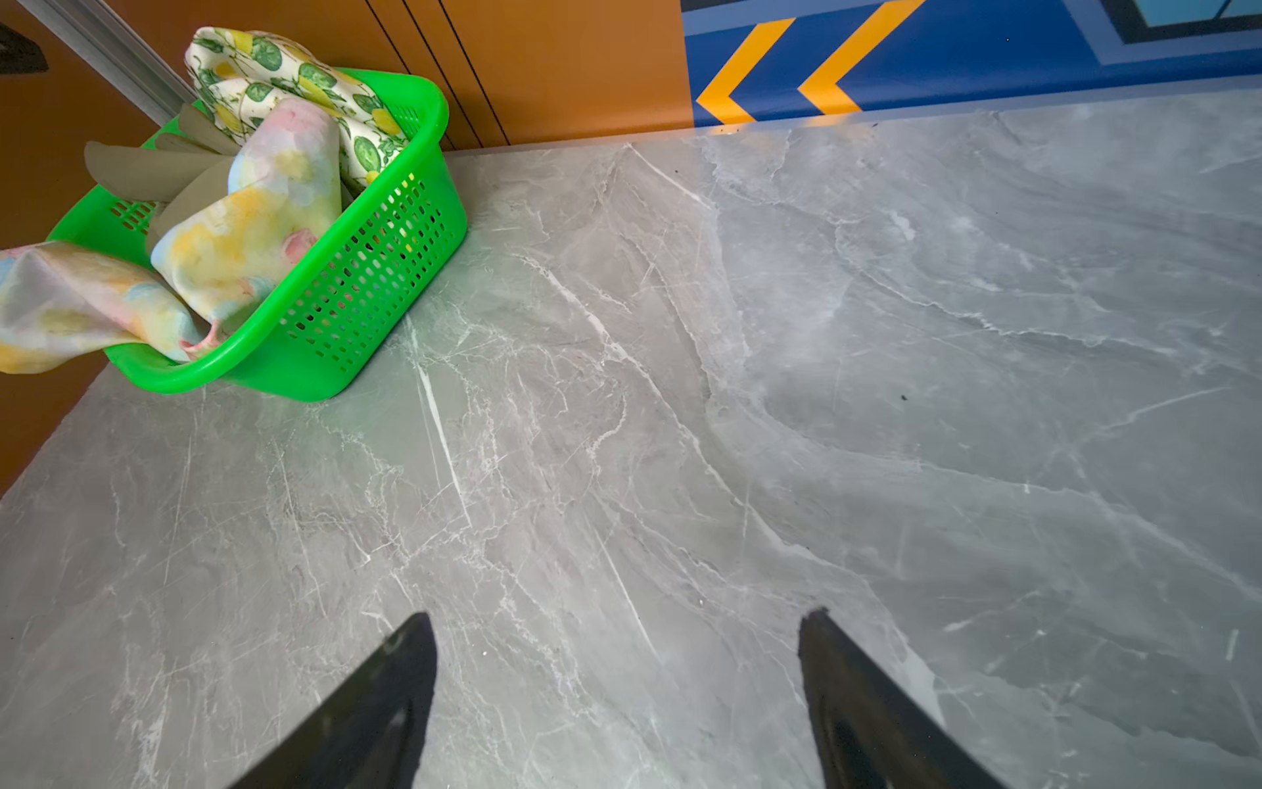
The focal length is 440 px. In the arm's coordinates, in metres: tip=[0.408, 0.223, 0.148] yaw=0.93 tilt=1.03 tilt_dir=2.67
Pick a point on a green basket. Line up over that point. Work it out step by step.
Green basket: at (313, 333)
Where the gripper would land: (692, 649)
Gap right in the picture ≈ -0.227 m
Gap up in the picture ≈ 0.174 m
Picture right, in the arm's axes = (cos(yaw), sin(yaw)) = (cos(0.93), sin(0.93)) = (0.598, 0.802)
Picture up, in the arm's axes = (-sin(yaw), cos(yaw)) = (-0.802, 0.598)
Move = gap right × picture right + gap up × picture up = -0.227 × (0.598, 0.802) + 0.174 × (-0.802, 0.598) = (-0.275, -0.078) m
Goal = tip + move = (0.408, 0.223) + (-0.275, -0.078) = (0.133, 0.145) m
Distance to move = √((-0.275)² + (-0.078)²) = 0.286 m
Lined up before moving (within 0.02 m)? 0.286 ≥ 0.02, so no
